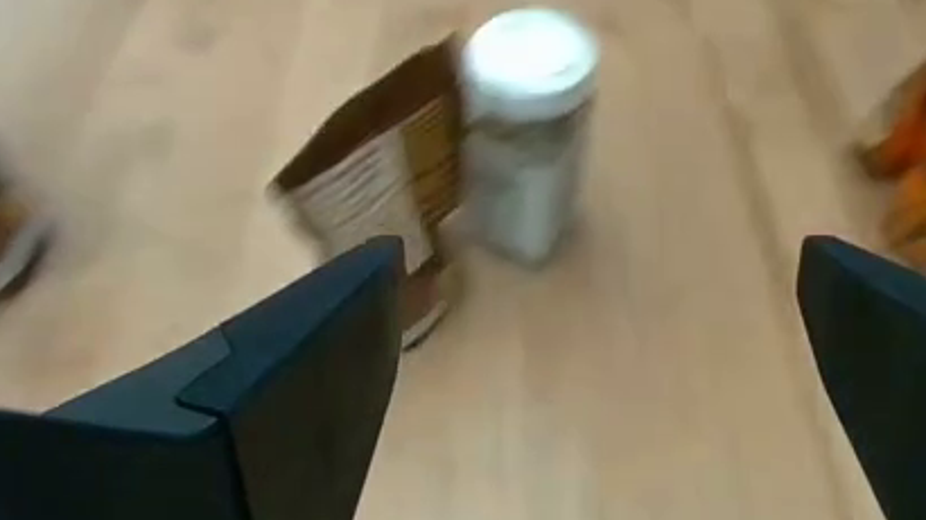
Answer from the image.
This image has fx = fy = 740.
the brown sachet at column 371, row 182 ↔ the white-lidded jar at column 531, row 53 distance (inches): 3
the white-lidded jar at column 531, row 53 distance to camera (inches): 10
the white-lidded jar at column 531, row 53 aperture needed (inches): 2
